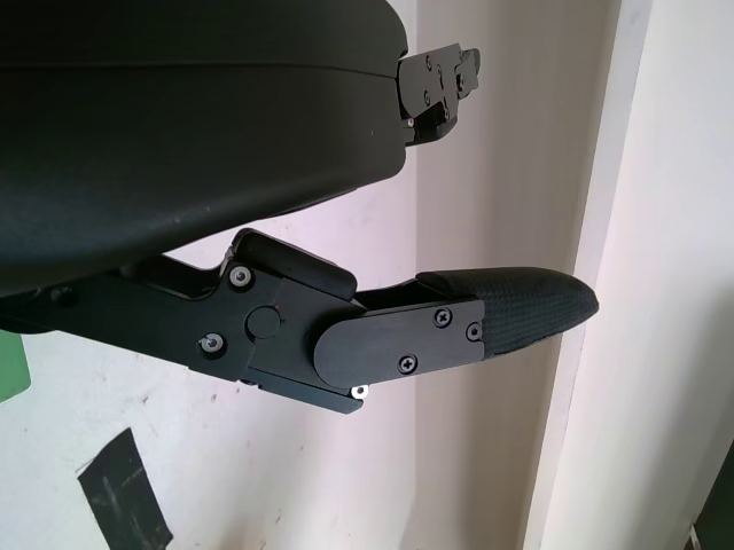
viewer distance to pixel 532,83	490 millimeters.
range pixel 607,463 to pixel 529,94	558 millimeters.
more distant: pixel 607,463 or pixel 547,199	Pixel 607,463.
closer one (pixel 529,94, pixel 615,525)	Pixel 529,94.
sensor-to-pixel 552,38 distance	464 millimeters.
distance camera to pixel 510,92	504 millimeters.
